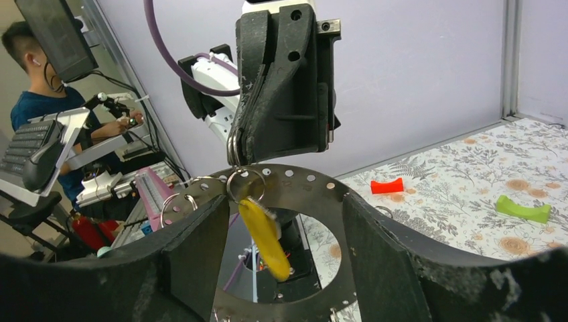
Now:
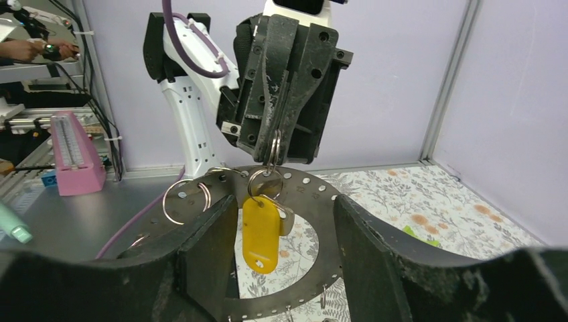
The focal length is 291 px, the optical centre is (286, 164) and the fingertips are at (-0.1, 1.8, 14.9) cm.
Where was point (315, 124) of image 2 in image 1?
[317, 108]
